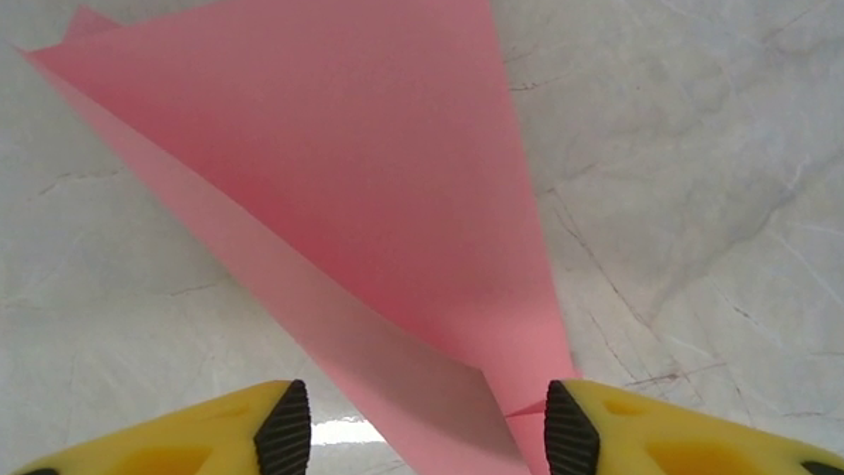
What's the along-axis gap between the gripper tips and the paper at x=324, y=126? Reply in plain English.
Looks like 4.2 cm.
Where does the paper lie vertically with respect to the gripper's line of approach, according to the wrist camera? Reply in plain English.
3.5 cm up in the wrist view.
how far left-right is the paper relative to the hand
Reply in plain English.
2.1 cm to the left.
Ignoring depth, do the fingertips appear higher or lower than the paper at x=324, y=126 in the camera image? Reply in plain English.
The fingertips are lower in the camera image.
